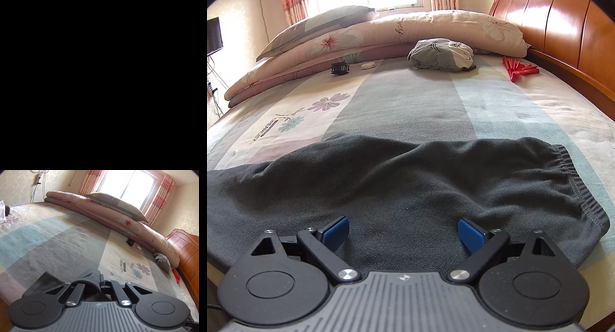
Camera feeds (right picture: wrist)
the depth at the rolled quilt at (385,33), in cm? 63.1 centimetres
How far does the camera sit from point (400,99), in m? 0.363 metres
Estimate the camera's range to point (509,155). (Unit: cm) 18.8 centimetres
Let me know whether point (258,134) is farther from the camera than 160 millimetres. yes
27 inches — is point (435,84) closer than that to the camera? yes
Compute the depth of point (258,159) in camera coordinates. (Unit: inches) 11.3 inches
